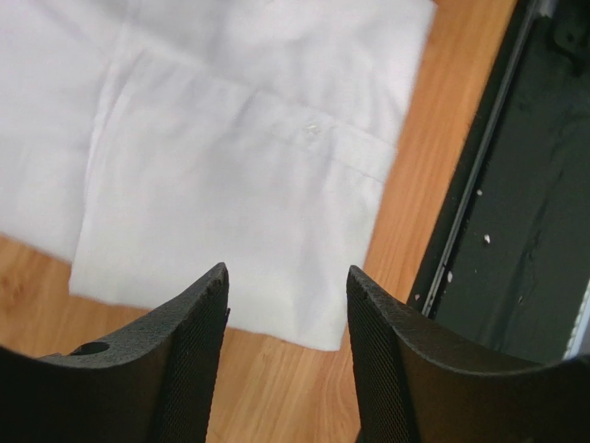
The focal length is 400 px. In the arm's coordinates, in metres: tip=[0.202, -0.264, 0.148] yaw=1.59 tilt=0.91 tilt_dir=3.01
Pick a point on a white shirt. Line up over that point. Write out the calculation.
White shirt: pixel (240, 184)
Where the gripper would land: (251, 254)
Error right in the image: about -0.008 m
Error up in the image: about 0.051 m
Image right, in the arm's axes = (cos(yaw), sin(yaw)) = (cos(1.59), sin(1.59)) = (-0.019, 1.000)
Image up, in the arm's axes = (-sin(yaw), cos(yaw)) = (-1.000, -0.019)
Move = error right * image right + error up * image up = -0.008 * (-0.019, 1.000) + 0.051 * (-1.000, -0.019) = (-0.051, -0.009) m
Target = tip + move = (0.202, -0.264) + (-0.051, -0.009) = (0.151, -0.273) m
Distance to move = sqrt((-0.051)^2 + (-0.009)^2) = 0.052 m
Already lined up (within 0.02 m)? 0.052 >= 0.02, so no
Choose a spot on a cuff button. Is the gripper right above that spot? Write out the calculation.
Cuff button: pixel (312, 130)
Where the gripper would land: (251, 254)
Error right in the image: about 0.045 m
Error up in the image: about 0.093 m
Image right, in the arm's axes = (cos(yaw), sin(yaw)) = (cos(1.59), sin(1.59)) = (-0.019, 1.000)
Image up, in the arm's axes = (-sin(yaw), cos(yaw)) = (-1.000, -0.019)
Move = error right * image right + error up * image up = 0.045 * (-0.019, 1.000) + 0.093 * (-1.000, -0.019) = (-0.094, 0.043) m
Target = tip + move = (0.202, -0.264) + (-0.094, 0.043) = (0.108, -0.221) m
Distance to move = sqrt((-0.094)^2 + 0.043^2) = 0.103 m
Lined up (within 0.02 m)? 0.103 >= 0.02, so no
